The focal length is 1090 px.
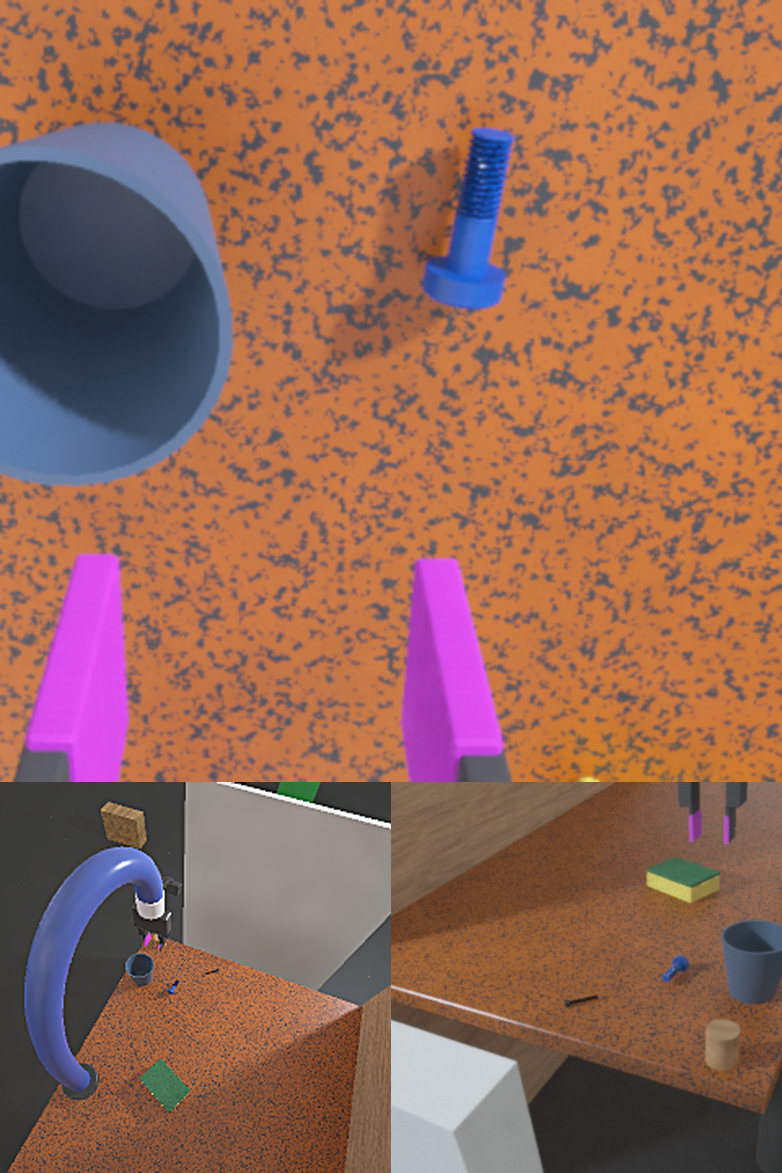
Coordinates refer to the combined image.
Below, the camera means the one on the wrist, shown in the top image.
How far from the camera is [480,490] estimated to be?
0.358 m

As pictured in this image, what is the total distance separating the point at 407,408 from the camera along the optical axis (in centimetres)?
34.4

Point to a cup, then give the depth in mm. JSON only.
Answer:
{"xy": [55, 305], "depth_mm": 309}

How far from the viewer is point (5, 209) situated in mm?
292

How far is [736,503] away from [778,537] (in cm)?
2.1

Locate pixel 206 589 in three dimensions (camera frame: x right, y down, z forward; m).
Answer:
(-0.063, 0.068, 0.370)

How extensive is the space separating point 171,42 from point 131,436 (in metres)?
0.109

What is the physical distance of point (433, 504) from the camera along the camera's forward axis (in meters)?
0.360

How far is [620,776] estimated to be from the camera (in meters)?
0.417

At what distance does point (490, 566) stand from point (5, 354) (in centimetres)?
17.7

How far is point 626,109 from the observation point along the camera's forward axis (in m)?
0.307

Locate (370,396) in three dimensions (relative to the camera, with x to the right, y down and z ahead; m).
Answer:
(-0.007, 0.002, 0.341)

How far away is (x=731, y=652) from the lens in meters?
0.394

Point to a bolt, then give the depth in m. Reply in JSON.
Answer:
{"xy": [474, 229], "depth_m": 0.301}

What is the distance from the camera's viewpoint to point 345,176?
1.016ft
